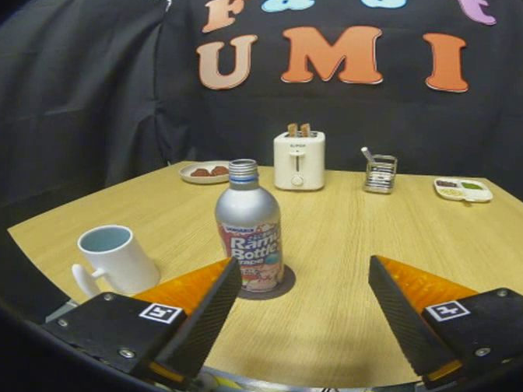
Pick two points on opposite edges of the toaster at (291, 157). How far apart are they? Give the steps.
Physical size ≈ 13.7 cm
Edge pixels: (273, 157), (324, 157)
Size in pixels = 324 − 273 = 51 px
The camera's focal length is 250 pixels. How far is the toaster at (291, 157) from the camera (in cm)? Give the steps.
Depth = focal length × physical size / size in pixels = 250 × 13.7 / 51 = 67.2 cm
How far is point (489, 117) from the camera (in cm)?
70.3
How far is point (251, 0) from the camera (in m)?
0.830
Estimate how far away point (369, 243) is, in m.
0.392
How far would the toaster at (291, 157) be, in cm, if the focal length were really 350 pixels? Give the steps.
Depth = focal length × physical size / size in pixels = 350 × 13.7 / 51 = 94.0 cm
